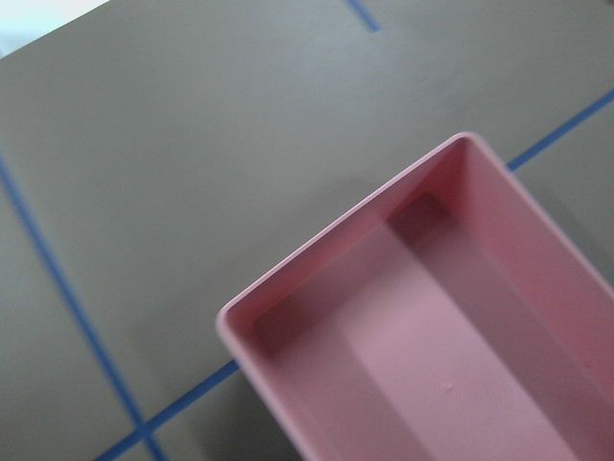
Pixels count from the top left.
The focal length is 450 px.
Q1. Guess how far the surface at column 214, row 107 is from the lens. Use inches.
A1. 18.2 inches.

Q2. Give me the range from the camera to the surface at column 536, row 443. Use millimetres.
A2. 384 millimetres.

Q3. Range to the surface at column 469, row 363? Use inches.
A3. 15.7 inches.

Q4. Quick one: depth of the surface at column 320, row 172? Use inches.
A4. 17.7 inches.

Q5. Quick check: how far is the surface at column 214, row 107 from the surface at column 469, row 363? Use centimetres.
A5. 35.1 centimetres.

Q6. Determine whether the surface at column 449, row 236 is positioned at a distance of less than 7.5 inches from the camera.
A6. No.

